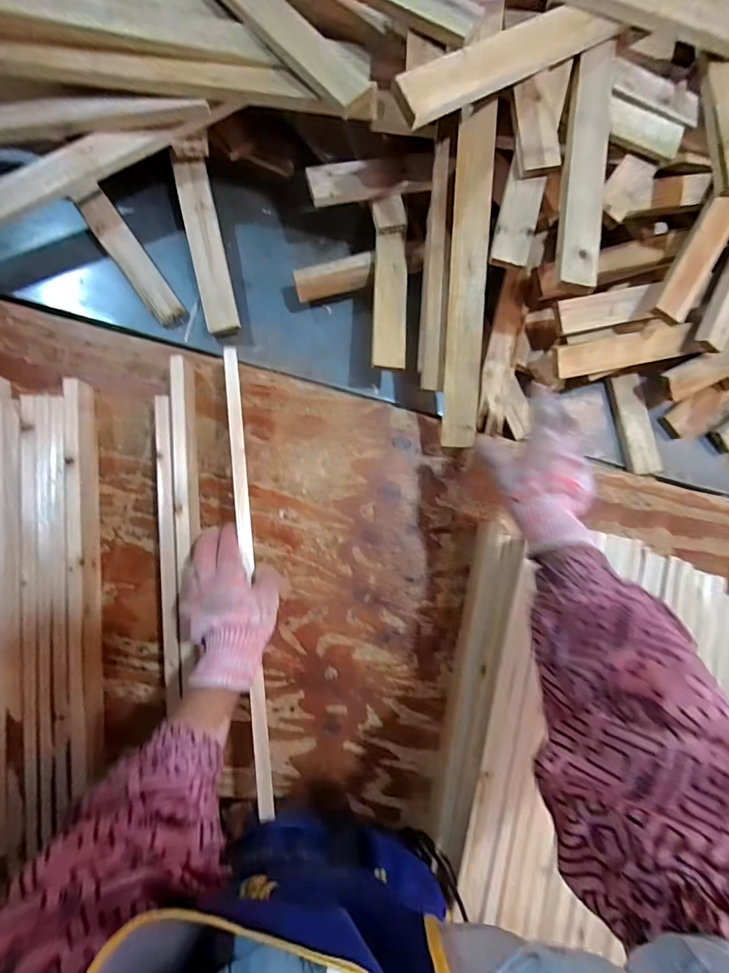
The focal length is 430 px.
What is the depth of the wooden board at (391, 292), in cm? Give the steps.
Endpoints: (390, 232), (388, 369)
Physical size ≈ 17.1 cm
Size in pixels = √((390 - 388)² + (369 - 232)²) = 137 px
Depth = focal length · physical size / size in pixels = 430 · 17.1 / 137 = 53.7 cm
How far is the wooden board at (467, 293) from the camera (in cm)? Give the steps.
Endpoints: (478, 104), (456, 448)
Physical size ≈ 39.8 cm
Size in pixels = √((478 - 456)² + (448 - 104)²) = 345 px
Depth = focal length · physical size / size in pixels = 430 · 39.8 / 345 = 49.6 cm
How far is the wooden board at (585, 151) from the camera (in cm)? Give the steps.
Endpoints: (594, 47), (577, 290)
Physical size ≈ 26.4 cm
Size in pixels = √((594 - 577)² + (290 - 47)²) = 244 px
Depth = focal length · physical size / size in pixels = 430 · 26.4 / 244 = 46.5 cm
